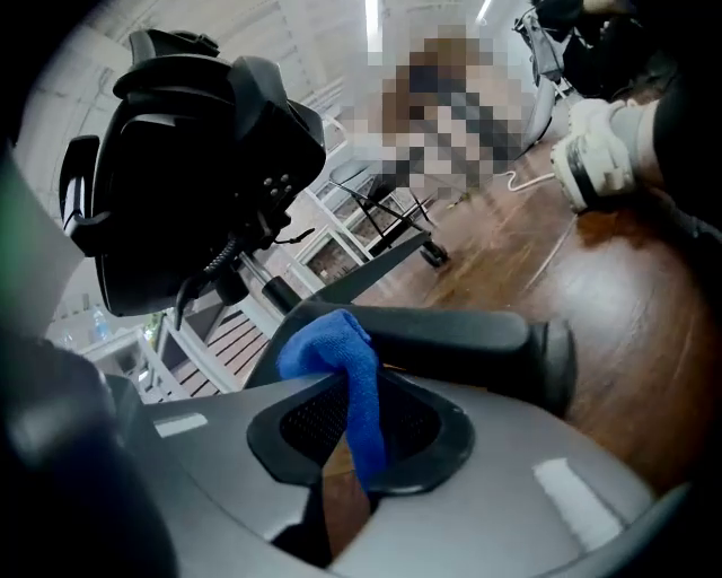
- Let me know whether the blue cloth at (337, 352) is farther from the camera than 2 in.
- yep
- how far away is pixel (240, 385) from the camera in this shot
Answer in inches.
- From the lens, pixel (240, 385) is about 29.8 in away.
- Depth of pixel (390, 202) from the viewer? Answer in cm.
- The estimated depth of pixel (390, 202) from the camera is 261.9 cm.
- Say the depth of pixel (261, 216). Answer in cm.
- Looking through the camera, pixel (261, 216) is about 29.2 cm away.
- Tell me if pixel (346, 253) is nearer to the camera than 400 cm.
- yep
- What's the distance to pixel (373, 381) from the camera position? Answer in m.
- The range from the camera to pixel (373, 381) is 0.097 m.
